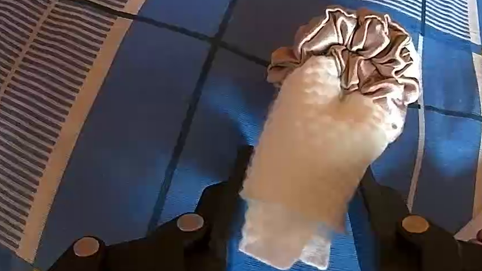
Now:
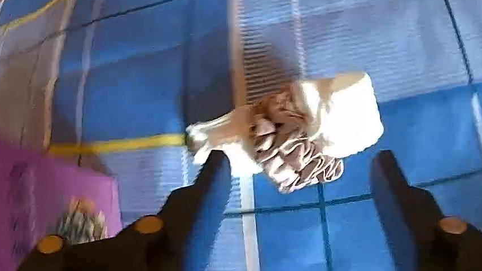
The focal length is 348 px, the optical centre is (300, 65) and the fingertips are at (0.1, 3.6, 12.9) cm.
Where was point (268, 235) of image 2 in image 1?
[133, 49]
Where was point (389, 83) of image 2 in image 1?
out of view
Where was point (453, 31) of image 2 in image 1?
out of view
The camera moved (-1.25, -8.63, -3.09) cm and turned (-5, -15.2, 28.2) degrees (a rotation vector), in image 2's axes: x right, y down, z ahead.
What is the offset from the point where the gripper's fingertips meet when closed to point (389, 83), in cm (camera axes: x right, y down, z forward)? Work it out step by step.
Match in image 1: out of view, so can't triangulate
Depth ≈ 19.4 cm
Right of the camera = (x − centre x) × depth ÷ focal length = (389 − 300) × 19.4 ÷ 348 = 5.0 cm
Down from the camera = (y − centre y) × depth ÷ focal length = (83 − 65) × 19.4 ÷ 348 = 1.0 cm
From the fingertips = (right, down, depth) − fingertips = (5.0, 1.0, 19.4) − (0.1, 3.6, 12.9) = (4.9, -2.6, 6.5) cm
Is that point where the fingertips would close? no
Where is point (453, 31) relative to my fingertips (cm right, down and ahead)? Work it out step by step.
Match in image 1: out of view, so can't triangulate
Depth ≈ 19.7 cm
Right of the camera ≈ 9.4 cm
Down from the camera ≈ -2.0 cm
From the fingertips = (right, down, depth) − fingertips = (9.4, -2.0, 19.7) − (0.1, 3.6, 12.9) = (9.3, -5.6, 6.8) cm
Is that point where the fingertips would close? no
